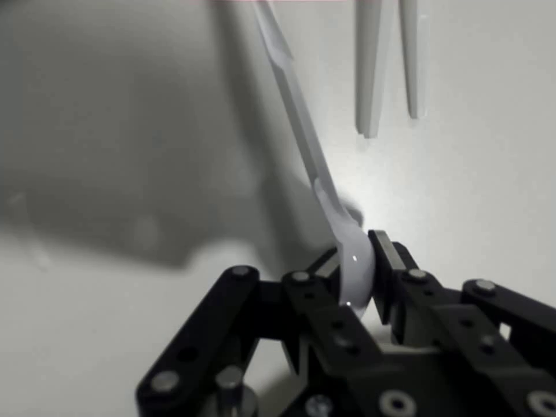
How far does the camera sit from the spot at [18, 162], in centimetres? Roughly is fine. Around 11 centimetres.
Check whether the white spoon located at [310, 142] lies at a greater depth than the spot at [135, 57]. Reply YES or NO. YES
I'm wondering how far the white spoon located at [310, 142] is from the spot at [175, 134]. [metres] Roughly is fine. They're about 0.05 metres apart.
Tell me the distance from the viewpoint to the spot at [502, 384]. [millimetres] 72 millimetres from the camera.
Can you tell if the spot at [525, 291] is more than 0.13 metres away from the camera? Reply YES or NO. YES
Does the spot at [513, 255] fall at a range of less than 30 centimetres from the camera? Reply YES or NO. YES
